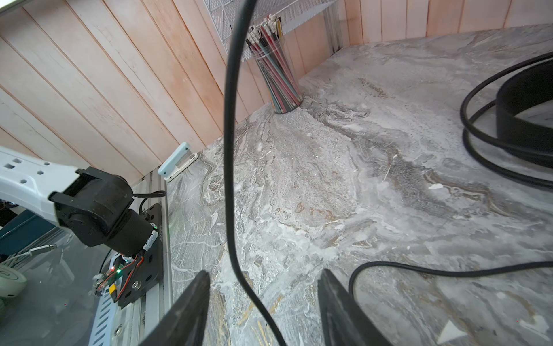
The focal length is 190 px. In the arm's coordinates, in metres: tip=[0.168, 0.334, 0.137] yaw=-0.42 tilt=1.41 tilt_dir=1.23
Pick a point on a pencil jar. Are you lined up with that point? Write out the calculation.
Pencil jar: at (268, 52)
Where the gripper would land, going straight down: below the picture
Offset right in the picture ≈ 0.028 m
Offset up in the picture ≈ 0.433 m
Picture right, in the arm's axes = (cos(yaw), sin(yaw)) = (cos(-0.42), sin(-0.42)) = (0.913, -0.408)
Picture up, in the arm's axes = (-sin(yaw), cos(yaw)) = (0.408, 0.913)
Move = offset right · picture right + offset up · picture up = 0.028 · (0.913, -0.408) + 0.433 · (0.408, 0.913) = (0.202, 0.384) m
Target = tip + move = (0.168, 0.334) + (0.202, 0.384) = (0.370, 0.718) m
Length of the move = √(0.202² + 0.384²) = 0.434 m
Lined up (within 0.02 m)? 0.434 ≥ 0.02, so no
